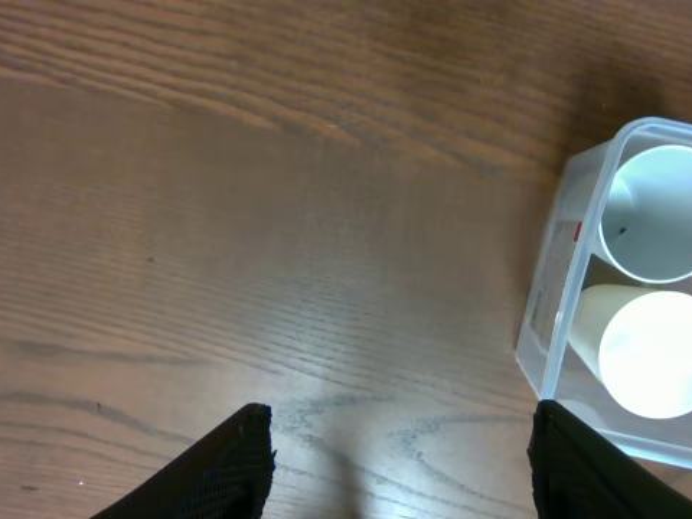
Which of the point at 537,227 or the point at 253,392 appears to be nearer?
the point at 537,227

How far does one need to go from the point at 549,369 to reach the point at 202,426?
0.266 metres

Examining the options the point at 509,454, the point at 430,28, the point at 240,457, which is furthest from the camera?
the point at 509,454

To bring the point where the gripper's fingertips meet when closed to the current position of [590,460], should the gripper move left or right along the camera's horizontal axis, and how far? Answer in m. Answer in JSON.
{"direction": "right", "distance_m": 0.027}

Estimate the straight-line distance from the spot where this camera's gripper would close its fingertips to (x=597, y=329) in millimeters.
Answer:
222

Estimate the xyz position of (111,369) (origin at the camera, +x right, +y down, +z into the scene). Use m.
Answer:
(-0.178, 0.085, 0.376)

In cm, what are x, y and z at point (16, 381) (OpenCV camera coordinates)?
(-25.2, 9.4, 38.2)

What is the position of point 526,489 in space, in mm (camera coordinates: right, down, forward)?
(147, 186, 365)

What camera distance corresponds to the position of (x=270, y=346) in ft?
1.196

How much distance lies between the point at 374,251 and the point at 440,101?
11.9 cm

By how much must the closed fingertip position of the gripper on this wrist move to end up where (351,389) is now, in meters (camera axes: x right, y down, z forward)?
(-0.004, 0.067, 0.270)

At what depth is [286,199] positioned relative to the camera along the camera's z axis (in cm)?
35.0

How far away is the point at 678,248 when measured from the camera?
0.266m

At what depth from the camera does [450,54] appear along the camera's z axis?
32.8 centimetres

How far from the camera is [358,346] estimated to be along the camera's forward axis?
0.360 meters

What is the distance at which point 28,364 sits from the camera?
380 mm

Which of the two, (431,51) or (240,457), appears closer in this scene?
(240,457)

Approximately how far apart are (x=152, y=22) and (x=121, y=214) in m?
0.138

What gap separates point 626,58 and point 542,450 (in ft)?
1.116

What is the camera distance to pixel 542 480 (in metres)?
0.084

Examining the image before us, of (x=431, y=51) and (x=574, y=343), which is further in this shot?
(x=431, y=51)

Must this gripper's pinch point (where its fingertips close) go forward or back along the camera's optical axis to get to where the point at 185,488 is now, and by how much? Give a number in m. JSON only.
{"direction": "back", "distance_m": 0.031}

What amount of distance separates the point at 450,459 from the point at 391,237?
0.183 m

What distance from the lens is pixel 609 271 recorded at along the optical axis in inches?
13.15

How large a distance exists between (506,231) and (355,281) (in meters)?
0.119

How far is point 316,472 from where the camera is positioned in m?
0.375

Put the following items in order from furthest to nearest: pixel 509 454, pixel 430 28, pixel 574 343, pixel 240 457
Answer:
1. pixel 509 454
2. pixel 430 28
3. pixel 574 343
4. pixel 240 457
